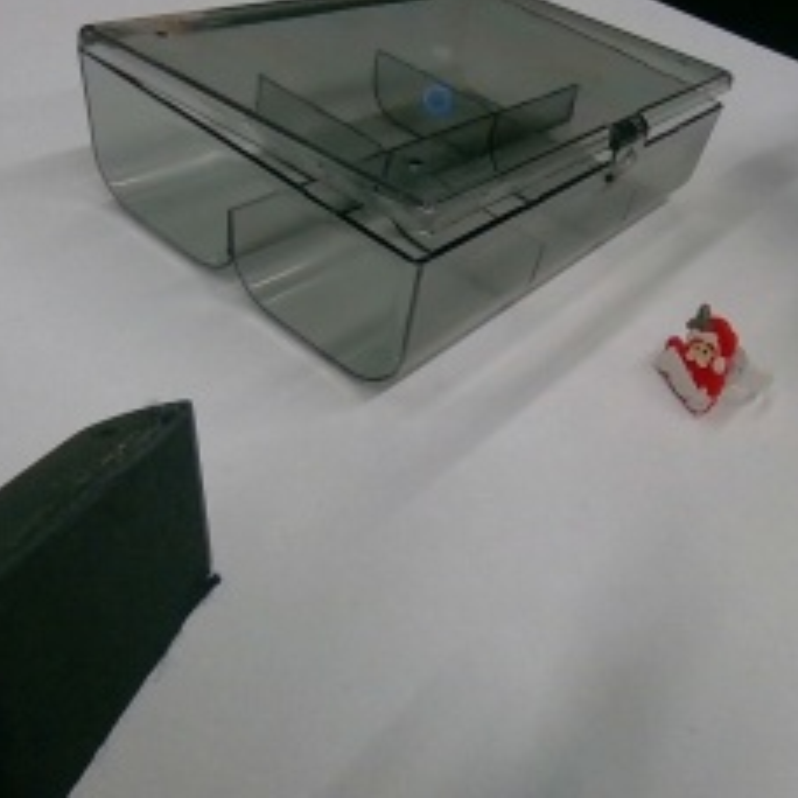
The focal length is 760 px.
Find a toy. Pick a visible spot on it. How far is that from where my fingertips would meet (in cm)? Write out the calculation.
Where the fingertips would meet: at (572, 428), depth: about 11.4 cm
Toy: at (708, 358), depth: about 21.7 cm
Forward = object depth - fingertip depth = 21.7 - 11.4 = 10.3 cm
Right of the fingertips: about 4.8 cm
Down from the fingertips: about -1.3 cm
Straight-line distance = sqrt(forward^2 + right^2 + down^2) = sqrt(10.3^2 + 4.8^2 + (-1.3)^2) = 11.4 cm
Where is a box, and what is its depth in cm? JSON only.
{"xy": [400, 152], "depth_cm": 24.2}
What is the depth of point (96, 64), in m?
0.201
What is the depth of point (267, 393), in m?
0.190
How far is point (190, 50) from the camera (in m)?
0.230
